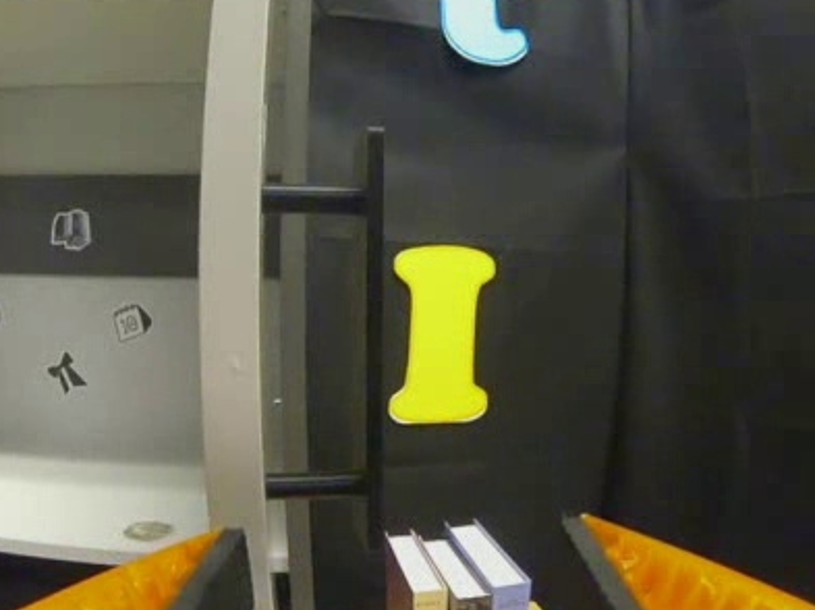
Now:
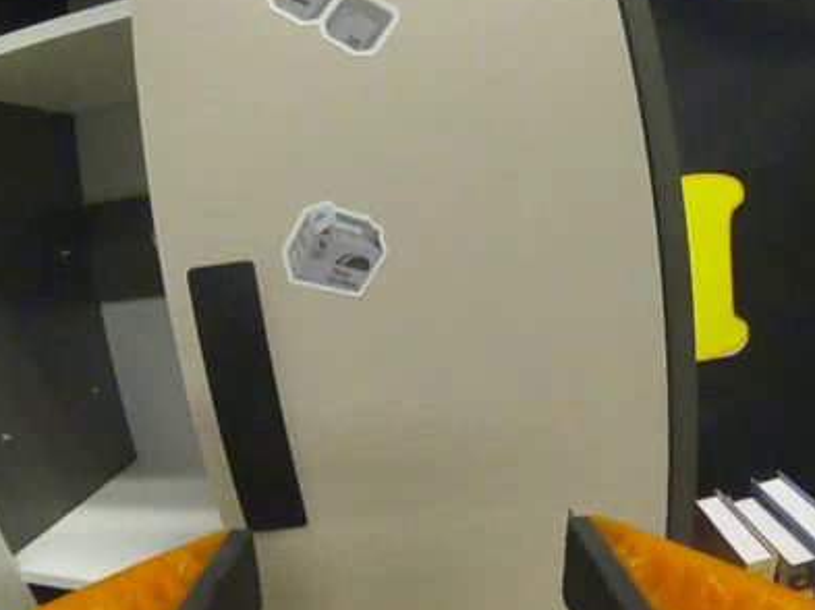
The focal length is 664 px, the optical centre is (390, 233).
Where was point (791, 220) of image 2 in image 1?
[544, 302]
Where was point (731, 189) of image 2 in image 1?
[481, 265]
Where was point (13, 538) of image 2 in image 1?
out of view
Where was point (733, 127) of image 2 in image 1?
[495, 208]
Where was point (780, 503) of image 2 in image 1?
[466, 545]
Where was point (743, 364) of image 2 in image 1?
[480, 431]
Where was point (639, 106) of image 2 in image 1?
[281, 125]
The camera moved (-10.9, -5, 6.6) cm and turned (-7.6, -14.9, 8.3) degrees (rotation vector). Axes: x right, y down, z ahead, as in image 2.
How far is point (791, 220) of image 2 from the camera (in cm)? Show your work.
In image 1: (544, 302)
Lens distortion: too large to triangulate
Depth ≈ 92.7 cm
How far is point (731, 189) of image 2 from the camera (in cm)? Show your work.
In image 1: (481, 265)
Lens distortion: too large to triangulate
Depth ≈ 92.9 cm
